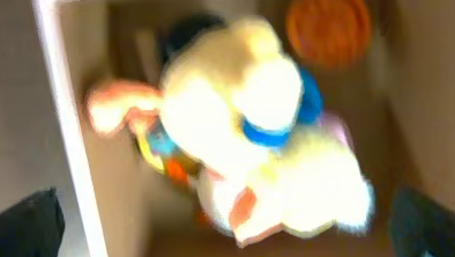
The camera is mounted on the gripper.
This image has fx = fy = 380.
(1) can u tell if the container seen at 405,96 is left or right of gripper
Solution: I'd say right.
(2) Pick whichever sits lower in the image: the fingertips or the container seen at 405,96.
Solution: In the image, the fingertips appear lower than the container seen at 405,96.
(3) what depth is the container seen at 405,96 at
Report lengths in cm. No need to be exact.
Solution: I'd say 23 cm.
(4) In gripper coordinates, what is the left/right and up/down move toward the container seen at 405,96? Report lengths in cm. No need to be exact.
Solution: Go 11 cm to the right and 4 cm down.
